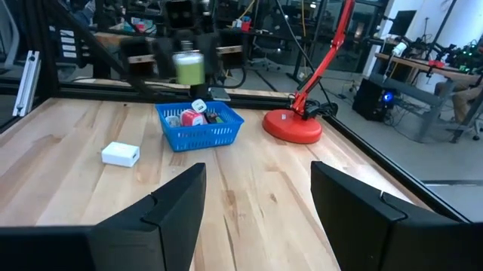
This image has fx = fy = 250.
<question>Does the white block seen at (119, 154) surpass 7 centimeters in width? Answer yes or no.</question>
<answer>no</answer>
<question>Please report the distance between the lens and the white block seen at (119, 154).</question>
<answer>38.9 centimeters</answer>
